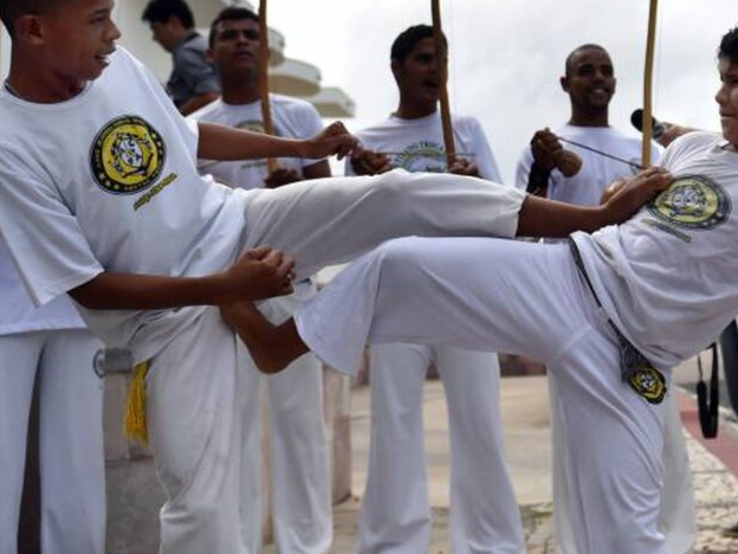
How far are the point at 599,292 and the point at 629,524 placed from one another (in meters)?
0.56

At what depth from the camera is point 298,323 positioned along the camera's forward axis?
292 centimetres

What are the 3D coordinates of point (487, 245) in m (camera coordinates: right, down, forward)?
(0.28, -0.07, 2.96)

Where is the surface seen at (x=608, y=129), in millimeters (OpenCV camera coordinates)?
(970, -596, 5040)

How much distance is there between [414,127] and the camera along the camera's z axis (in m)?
5.11

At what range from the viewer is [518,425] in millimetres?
12456

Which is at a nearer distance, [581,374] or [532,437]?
[581,374]

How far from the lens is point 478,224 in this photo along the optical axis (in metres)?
2.95

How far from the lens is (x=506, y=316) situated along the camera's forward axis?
295 cm

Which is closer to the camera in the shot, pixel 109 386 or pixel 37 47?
pixel 37 47

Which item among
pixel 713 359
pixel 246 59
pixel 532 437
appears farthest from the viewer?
pixel 532 437

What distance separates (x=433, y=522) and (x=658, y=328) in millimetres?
3730

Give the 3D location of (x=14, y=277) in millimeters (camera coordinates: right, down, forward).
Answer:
(-1233, 4, 4398)

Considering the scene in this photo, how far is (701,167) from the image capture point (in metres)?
3.18

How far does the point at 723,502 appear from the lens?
264 inches

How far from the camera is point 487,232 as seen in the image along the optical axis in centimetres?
298

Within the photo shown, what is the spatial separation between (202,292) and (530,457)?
23.7 ft

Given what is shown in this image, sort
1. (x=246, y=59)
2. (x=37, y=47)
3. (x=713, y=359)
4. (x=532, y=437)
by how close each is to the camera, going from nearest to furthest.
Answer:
1. (x=37, y=47)
2. (x=713, y=359)
3. (x=246, y=59)
4. (x=532, y=437)

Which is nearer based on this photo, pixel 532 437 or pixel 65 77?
pixel 65 77

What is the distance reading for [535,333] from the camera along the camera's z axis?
2981 millimetres

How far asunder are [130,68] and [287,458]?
230cm

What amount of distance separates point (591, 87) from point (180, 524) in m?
2.86

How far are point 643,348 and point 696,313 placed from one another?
0.50 feet
